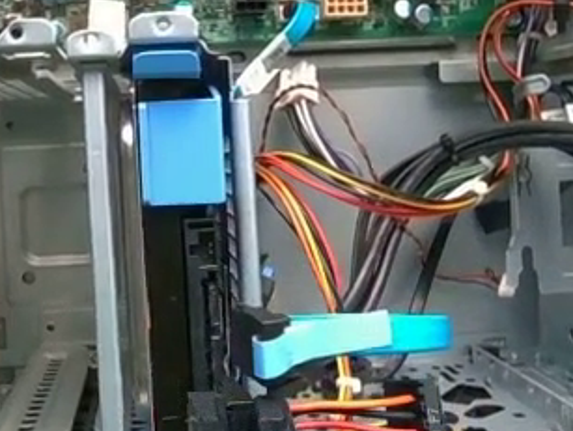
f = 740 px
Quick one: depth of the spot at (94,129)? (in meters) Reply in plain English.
From where the picture was taken, the spot at (94,129) is about 0.183 m away.
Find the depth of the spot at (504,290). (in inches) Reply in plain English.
Measured from the camera, the spot at (504,290) is 13.7 in away.
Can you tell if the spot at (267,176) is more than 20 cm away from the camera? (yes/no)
yes
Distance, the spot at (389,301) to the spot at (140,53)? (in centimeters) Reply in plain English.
Between the spot at (389,301) and the spot at (140,53), the distance is 21.7 cm.
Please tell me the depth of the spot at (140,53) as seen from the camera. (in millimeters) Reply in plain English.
Looking through the camera, the spot at (140,53) is about 177 mm away.
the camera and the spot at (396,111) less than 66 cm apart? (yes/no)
yes
